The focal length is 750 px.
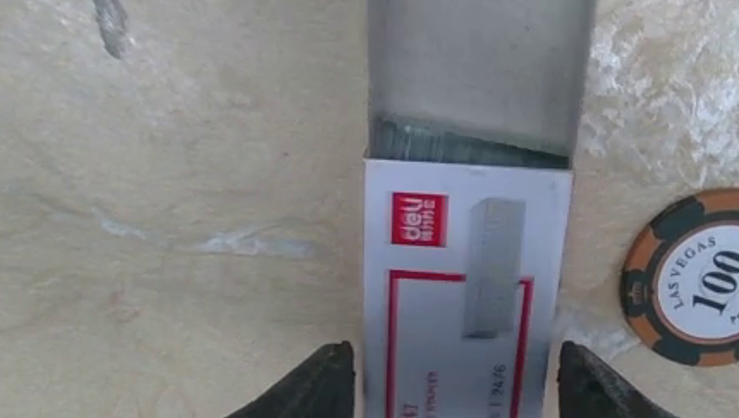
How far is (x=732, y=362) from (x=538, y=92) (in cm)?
7.5

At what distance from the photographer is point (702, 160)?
0.141m

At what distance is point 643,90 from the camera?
0.452ft

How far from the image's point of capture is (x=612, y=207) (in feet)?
0.479

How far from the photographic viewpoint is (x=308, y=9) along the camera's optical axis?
14.0 cm

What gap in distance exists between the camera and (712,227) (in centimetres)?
14.3

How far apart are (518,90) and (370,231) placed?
37mm

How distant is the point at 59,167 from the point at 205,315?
0.041 metres

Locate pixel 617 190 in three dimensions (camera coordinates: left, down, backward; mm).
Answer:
(-50, -4, -145)

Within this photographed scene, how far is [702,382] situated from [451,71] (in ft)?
0.294

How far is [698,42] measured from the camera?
0.134 metres

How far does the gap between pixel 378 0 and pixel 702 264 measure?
0.082 m

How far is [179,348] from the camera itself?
16.7 cm

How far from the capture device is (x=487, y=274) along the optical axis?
134 mm

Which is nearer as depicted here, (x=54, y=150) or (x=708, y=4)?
(x=708, y=4)

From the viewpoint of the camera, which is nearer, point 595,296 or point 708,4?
point 708,4

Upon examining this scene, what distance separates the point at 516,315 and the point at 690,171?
0.149 ft

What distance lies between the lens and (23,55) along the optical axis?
0.487ft

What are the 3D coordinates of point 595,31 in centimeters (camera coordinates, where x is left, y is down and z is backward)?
(-4.2, -3.2, -13.5)

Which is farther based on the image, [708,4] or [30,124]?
[30,124]

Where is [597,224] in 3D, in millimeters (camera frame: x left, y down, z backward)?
(-46, 3, -148)
